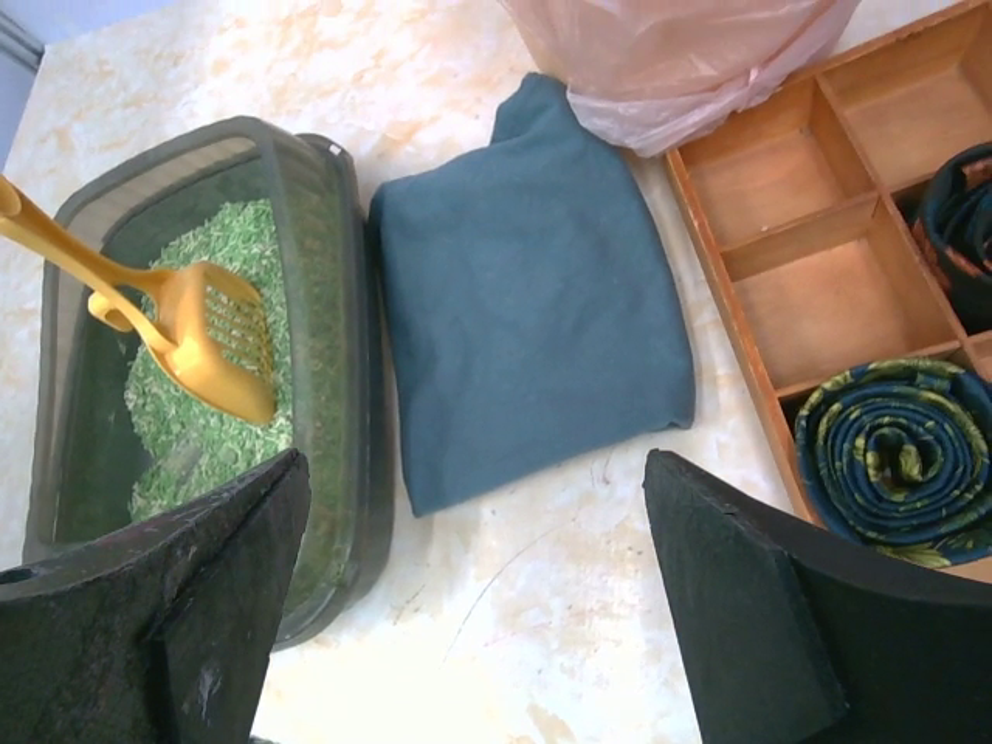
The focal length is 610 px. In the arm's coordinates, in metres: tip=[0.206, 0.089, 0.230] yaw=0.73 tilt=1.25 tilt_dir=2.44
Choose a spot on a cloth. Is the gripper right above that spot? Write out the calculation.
Cloth: pixel (543, 352)
Where the gripper would land: (631, 536)
Error right in the picture ≈ -0.041 m
Error up in the picture ≈ 0.107 m
Picture right, in the arm's axes = (cos(yaw), sin(yaw)) = (cos(0.73), sin(0.73)) = (0.745, 0.667)
Picture up, in the arm's axes = (-sin(yaw), cos(yaw)) = (-0.667, 0.745)
Move = error right × picture right + error up × picture up = -0.041 × (0.745, 0.667) + 0.107 × (-0.667, 0.745) = (-0.102, 0.052) m
Goal = tip + move = (0.206, 0.089) + (-0.102, 0.052) = (0.104, 0.141) m
Distance to move = √((-0.102)² + 0.052²) = 0.114 m
Lined up (within 0.02 m)? 0.114 ≥ 0.02, so no
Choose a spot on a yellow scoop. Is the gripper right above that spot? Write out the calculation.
Yellow scoop: pixel (205, 337)
Where the gripper would land: (631, 536)
Error right in the picture ≈ -0.227 m
Error up in the picture ≈ 0.113 m
Picture right, in the arm's axes = (cos(yaw), sin(yaw)) = (cos(0.73), sin(0.73)) = (0.745, 0.667)
Picture up, in the arm's axes = (-sin(yaw), cos(yaw)) = (-0.667, 0.745)
Move = error right × picture right + error up × picture up = -0.227 × (0.745, 0.667) + 0.113 × (-0.667, 0.745) = (-0.244, -0.067) m
Goal = tip + move = (0.206, 0.089) + (-0.244, -0.067) = (-0.038, 0.022) m
Distance to move = √((-0.244)² + (-0.067)²) = 0.253 m
Lined up (within 0.02 m)? 0.253 ≥ 0.02, so no
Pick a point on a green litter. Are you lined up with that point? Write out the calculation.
Green litter: pixel (202, 448)
Where the gripper would land: (631, 536)
Error right in the picture ≈ -0.325 m
Error up in the picture ≈ 0.073 m
Picture right, in the arm's axes = (cos(yaw), sin(yaw)) = (cos(0.73), sin(0.73)) = (0.745, 0.667)
Picture up, in the arm's axes = (-sin(yaw), cos(yaw)) = (-0.667, 0.745)
Move = error right × picture right + error up × picture up = -0.325 × (0.745, 0.667) + 0.073 × (-0.667, 0.745) = (-0.291, -0.162) m
Goal = tip + move = (0.206, 0.089) + (-0.291, -0.162) = (-0.085, -0.073) m
Distance to move = √((-0.291)² + (-0.162)²) = 0.333 m
Lined up (within 0.02 m)? 0.333 ≥ 0.02, so no
